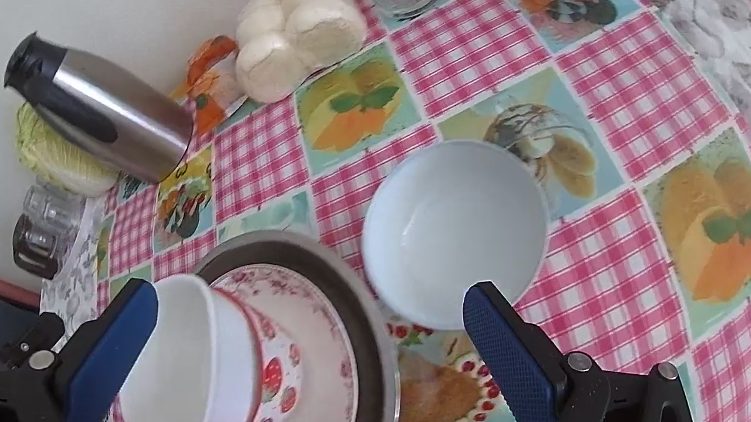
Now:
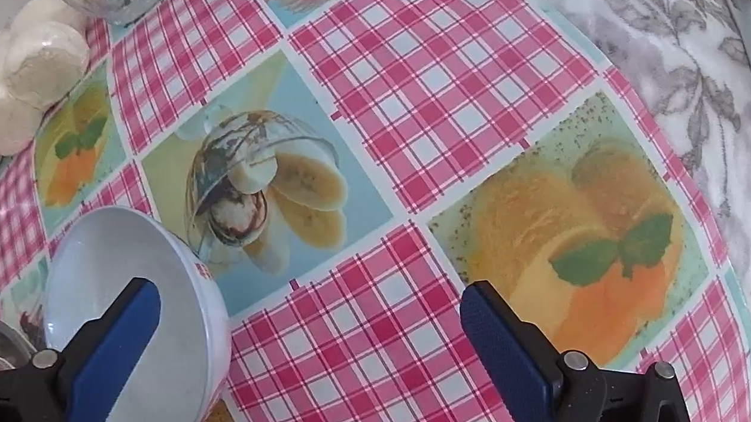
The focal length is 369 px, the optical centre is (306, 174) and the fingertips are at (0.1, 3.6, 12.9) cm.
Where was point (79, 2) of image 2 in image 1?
out of view
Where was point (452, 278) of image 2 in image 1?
[653, 225]
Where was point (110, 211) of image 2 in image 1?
[459, 144]
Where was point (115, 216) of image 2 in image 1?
[466, 151]
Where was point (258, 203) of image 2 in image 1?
[540, 165]
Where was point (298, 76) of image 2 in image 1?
[565, 87]
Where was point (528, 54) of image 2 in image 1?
[694, 98]
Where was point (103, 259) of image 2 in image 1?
[439, 184]
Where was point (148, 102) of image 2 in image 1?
[443, 82]
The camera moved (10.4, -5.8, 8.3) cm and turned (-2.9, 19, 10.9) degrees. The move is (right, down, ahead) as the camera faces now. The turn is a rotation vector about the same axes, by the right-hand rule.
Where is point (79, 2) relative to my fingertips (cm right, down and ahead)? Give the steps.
In image 1: out of view, so can't triangulate
Depth ≈ 20.0 cm
Right of the camera ≈ -15.8 cm
Down from the camera ≈ -12.0 cm
From the fingertips = (right, down, depth) - fingertips = (-15.8, -12.0, 20.0) - (0.1, 3.6, 12.9) = (-15.9, -15.6, 7.1) cm
Between the fingers? no
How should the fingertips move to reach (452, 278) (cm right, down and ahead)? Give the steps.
In image 1: (653, 225)
Lens distortion: too large to triangulate
Depth ≈ 14.2 cm
Right of the camera ≈ 6.1 cm
Down from the camera ≈ 4.4 cm
From the fingertips = (right, down, depth) - fingertips = (6.1, 4.4, 14.2) - (0.1, 3.6, 12.9) = (6.0, 0.8, 1.3) cm
Between the fingers? no
